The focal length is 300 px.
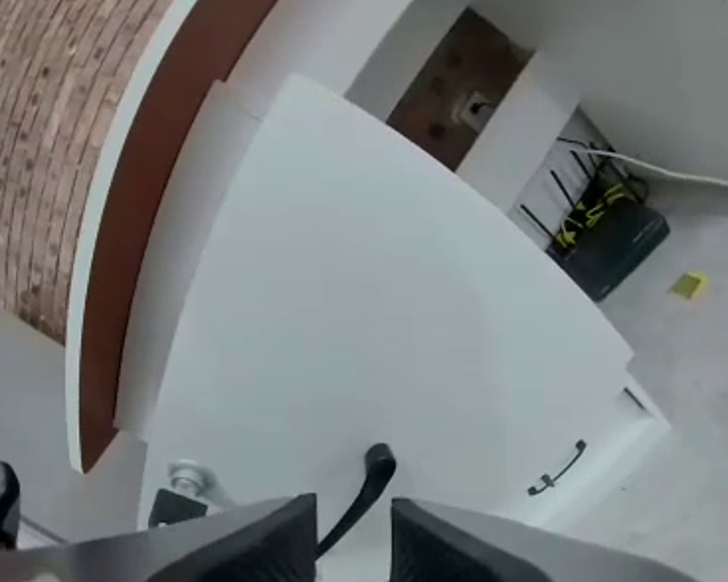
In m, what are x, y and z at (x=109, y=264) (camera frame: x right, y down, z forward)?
(-0.157, -0.024, 0.156)

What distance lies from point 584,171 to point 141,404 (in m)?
0.98

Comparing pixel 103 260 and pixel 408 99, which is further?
pixel 408 99

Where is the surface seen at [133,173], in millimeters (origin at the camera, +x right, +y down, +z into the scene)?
(-127, -72, 144)

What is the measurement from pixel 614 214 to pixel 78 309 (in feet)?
3.11

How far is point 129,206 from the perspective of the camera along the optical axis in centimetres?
15.5

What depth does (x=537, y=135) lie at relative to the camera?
584 millimetres

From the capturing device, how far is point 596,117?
1.944 ft

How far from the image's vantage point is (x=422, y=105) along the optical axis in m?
0.66

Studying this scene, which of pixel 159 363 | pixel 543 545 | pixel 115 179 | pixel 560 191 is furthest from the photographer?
pixel 560 191

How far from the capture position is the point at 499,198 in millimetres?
617

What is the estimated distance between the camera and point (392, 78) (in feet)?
1.96

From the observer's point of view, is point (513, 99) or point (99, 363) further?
point (513, 99)

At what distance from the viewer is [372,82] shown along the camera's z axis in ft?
1.97

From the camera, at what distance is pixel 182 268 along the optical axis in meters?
0.20

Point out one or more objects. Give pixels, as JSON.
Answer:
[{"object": "desk drawer", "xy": [339, 581]}]

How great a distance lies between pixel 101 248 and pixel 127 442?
65.9cm

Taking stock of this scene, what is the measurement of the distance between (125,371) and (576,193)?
964mm
